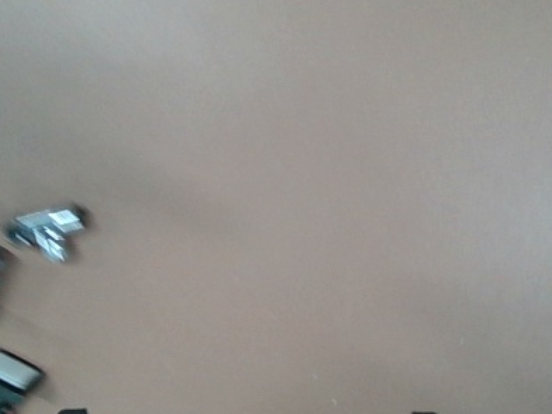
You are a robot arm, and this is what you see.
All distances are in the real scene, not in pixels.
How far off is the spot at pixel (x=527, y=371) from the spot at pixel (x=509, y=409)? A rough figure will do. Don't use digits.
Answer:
three centimetres
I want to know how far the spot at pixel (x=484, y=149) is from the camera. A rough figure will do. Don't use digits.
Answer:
thirty-nine centimetres
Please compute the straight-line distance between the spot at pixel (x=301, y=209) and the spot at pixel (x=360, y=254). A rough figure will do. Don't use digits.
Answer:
six centimetres
